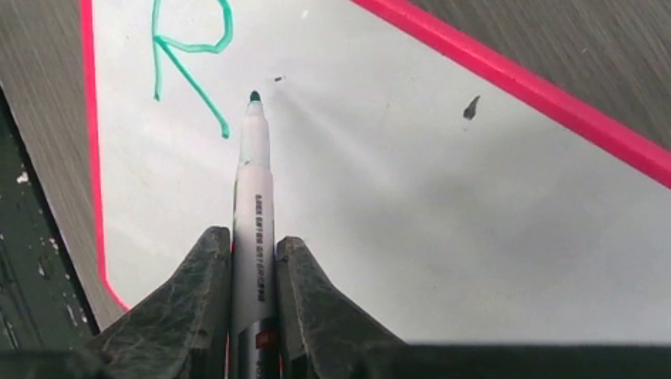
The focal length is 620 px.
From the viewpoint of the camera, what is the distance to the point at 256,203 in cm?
14.3

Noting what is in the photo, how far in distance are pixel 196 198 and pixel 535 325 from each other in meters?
0.140

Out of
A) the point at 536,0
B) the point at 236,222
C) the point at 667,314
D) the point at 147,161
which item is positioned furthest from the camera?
the point at 536,0

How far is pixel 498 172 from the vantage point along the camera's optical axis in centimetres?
16.9

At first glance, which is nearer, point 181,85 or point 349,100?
point 349,100

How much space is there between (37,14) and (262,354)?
425 millimetres

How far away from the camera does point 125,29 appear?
0.705 ft

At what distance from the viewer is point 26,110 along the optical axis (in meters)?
0.437

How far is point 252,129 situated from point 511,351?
0.445ft

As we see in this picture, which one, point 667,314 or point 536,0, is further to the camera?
point 536,0

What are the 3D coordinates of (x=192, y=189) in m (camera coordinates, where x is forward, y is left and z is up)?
(0.257, 0.061, 0.000)

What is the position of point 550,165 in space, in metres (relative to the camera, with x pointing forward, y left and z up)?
(0.159, -0.053, 0.006)

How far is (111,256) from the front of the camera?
0.350 m

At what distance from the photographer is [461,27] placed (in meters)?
0.398

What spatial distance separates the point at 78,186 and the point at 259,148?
314 mm

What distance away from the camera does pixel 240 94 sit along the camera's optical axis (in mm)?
204

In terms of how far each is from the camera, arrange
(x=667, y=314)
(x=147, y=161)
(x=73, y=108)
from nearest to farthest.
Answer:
1. (x=667, y=314)
2. (x=147, y=161)
3. (x=73, y=108)

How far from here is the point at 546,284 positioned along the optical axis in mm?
187

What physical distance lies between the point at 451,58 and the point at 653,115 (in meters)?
0.279

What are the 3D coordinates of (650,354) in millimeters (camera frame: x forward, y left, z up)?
(37, -18, -9)

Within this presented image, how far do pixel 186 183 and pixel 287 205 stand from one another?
0.054m

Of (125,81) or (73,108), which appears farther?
(73,108)

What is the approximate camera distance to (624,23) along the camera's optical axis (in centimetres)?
38.6
